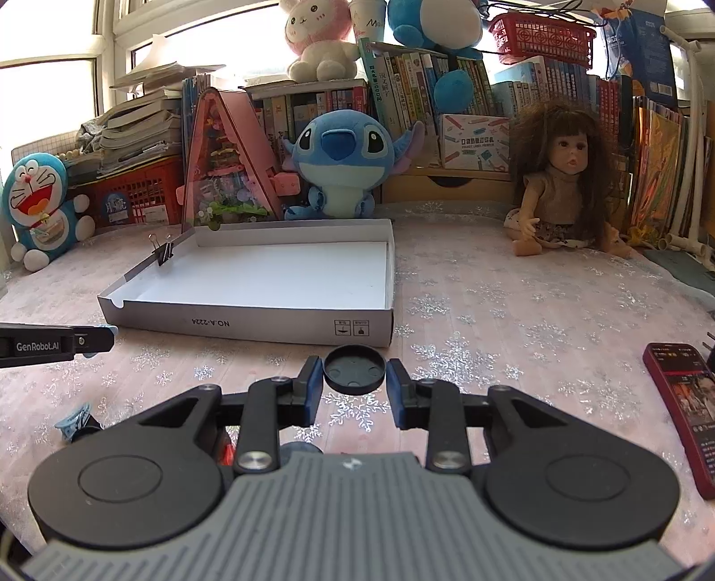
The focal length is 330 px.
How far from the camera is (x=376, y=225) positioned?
44.1 cm

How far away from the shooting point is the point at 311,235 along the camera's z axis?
0.454 m

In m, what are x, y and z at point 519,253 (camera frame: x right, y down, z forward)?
(0.224, -0.043, 0.411)

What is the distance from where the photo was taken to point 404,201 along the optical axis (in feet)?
1.787

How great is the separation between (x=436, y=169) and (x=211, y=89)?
381mm

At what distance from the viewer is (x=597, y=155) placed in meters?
0.363

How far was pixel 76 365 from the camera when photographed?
230mm

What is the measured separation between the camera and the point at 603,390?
0.191 m

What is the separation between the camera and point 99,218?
594 mm

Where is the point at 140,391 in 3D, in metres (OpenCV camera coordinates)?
(-0.167, 0.084, 0.212)

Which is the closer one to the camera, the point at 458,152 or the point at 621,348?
the point at 621,348

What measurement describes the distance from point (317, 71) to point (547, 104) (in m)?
0.394

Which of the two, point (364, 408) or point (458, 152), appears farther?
point (458, 152)

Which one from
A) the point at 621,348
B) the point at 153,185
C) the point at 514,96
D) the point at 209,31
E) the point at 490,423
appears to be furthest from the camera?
the point at 209,31

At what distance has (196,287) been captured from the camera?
35.7cm

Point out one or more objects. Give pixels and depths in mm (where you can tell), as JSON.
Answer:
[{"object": "red phone", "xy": [684, 393]}, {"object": "black round cap", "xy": [355, 368], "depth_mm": 155}]

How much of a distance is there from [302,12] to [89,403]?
722 mm

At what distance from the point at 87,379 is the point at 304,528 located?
294 mm
